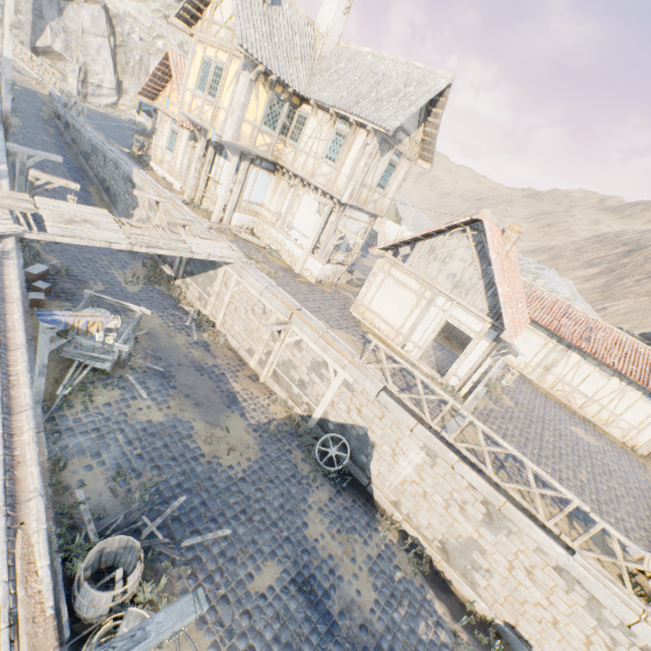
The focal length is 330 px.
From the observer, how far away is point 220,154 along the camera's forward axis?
55.4ft

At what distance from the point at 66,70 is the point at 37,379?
50.3 meters

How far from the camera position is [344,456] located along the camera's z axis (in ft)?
37.4

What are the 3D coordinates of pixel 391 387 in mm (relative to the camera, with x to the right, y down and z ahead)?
(2085, 1956, 10344)

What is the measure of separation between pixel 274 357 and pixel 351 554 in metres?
6.86

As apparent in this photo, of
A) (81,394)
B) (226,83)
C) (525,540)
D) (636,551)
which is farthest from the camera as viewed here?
(226,83)

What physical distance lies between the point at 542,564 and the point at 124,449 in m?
11.1

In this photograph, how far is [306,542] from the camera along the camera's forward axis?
866 cm

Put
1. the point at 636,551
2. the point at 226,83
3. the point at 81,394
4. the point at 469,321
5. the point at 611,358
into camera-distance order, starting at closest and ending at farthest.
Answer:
the point at 636,551 → the point at 81,394 → the point at 469,321 → the point at 226,83 → the point at 611,358

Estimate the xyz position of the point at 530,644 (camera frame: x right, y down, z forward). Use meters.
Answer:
(5.41, 8.42, 8.59)

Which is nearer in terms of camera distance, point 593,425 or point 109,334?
point 109,334

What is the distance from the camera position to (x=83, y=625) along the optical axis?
5.72 metres

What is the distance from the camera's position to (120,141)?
22.6 meters

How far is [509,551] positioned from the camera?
868 cm

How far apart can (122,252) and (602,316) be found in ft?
182

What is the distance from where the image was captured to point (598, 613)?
767 centimetres

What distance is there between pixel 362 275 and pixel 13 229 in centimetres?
1714

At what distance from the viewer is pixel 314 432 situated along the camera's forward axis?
12078mm

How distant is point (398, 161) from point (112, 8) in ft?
163

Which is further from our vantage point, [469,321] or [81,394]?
[469,321]

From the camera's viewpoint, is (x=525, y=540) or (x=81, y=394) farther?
(x=81, y=394)

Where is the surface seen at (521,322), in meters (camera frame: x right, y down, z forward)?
(8.11, -0.11, 13.48)

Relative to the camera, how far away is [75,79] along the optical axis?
39031 millimetres
